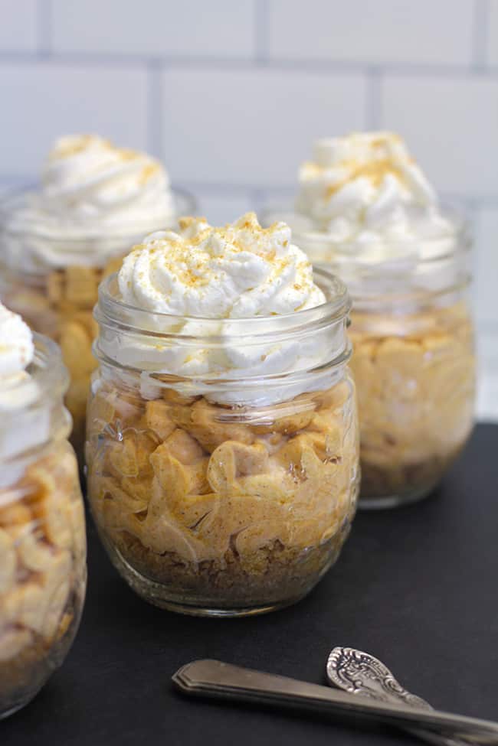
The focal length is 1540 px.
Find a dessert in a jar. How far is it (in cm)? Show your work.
Location: (221, 418)
Opposite edges: (218, 229), (224, 614)
Apparent size = √((224 − 218)² + (614 − 229)²) = 385 px
Real size ≈ 10.9 cm
Depth = focal length × real size ÷ apparent size = 1540 × 10.9 ÷ 385 = 43.6 cm
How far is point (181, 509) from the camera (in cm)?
42.9
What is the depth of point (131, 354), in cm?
43.7
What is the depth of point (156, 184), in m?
0.556
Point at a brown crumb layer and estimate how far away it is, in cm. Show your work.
Location: (234, 571)
Opposite edges: (138, 571), (335, 558)
Apparent size = √((335 − 138)² + (571 − 558)²) = 197 px
Real size ≈ 5.7 cm
Depth = focal length × real size ÷ apparent size = 1540 × 5.7 ÷ 197 = 44.6 cm
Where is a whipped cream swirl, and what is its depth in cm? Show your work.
Location: (224, 311)
Opposite edges: (120, 288), (343, 339)
Apparent size = √((343 − 120)² + (339 − 288)²) = 229 px
Real size ≈ 6.4 cm
Depth = focal length × real size ÷ apparent size = 1540 × 6.4 ÷ 229 = 43.0 cm
